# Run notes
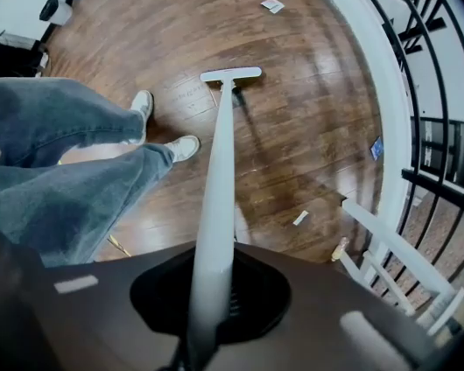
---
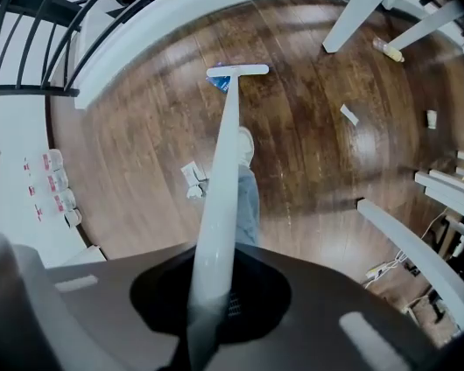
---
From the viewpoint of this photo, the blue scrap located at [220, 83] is 17.4 inches away.
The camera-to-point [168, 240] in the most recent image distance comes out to 32.0 inches.
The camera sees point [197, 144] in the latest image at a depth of 22.4 inches.
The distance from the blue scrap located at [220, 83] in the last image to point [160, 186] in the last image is 23.5 inches.
